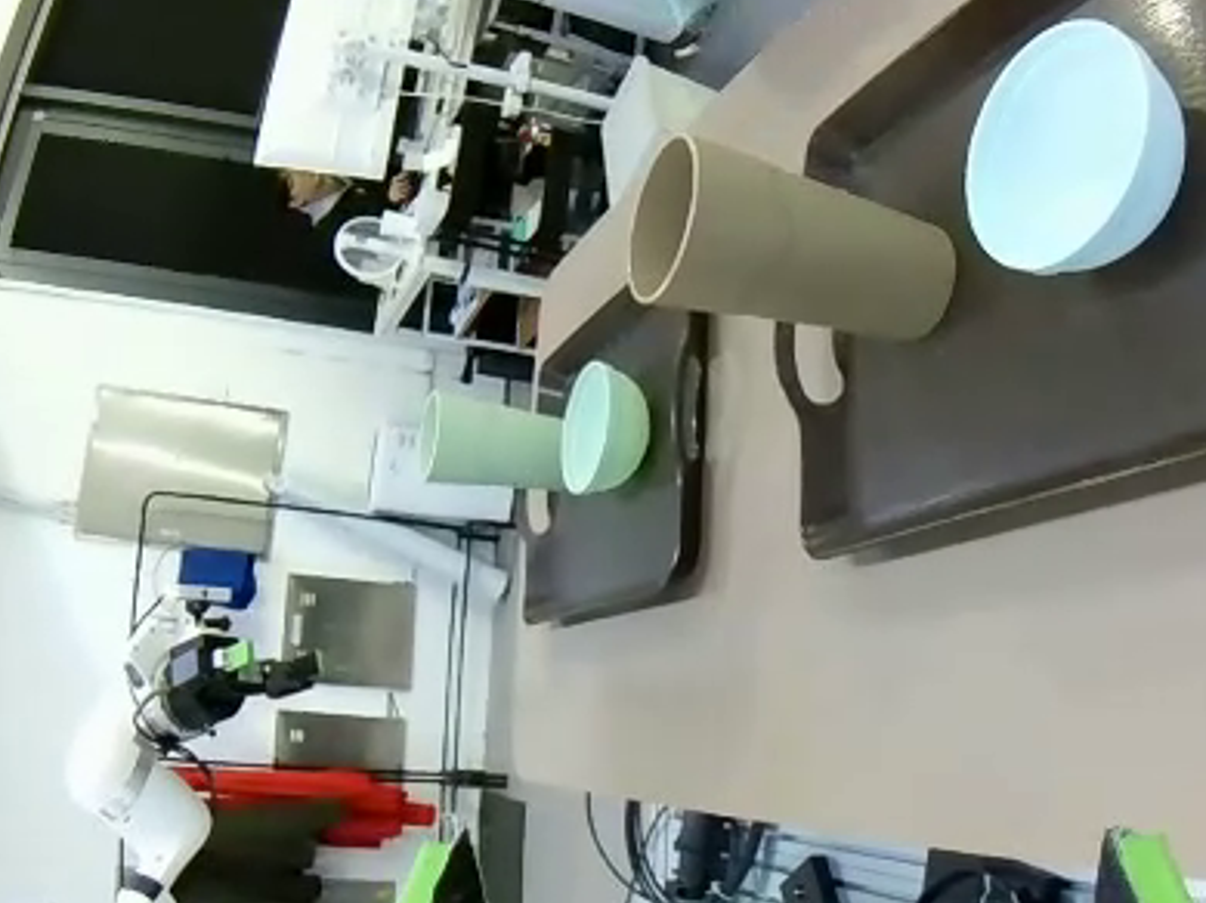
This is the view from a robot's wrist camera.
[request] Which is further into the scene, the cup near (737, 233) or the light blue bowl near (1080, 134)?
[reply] The cup.
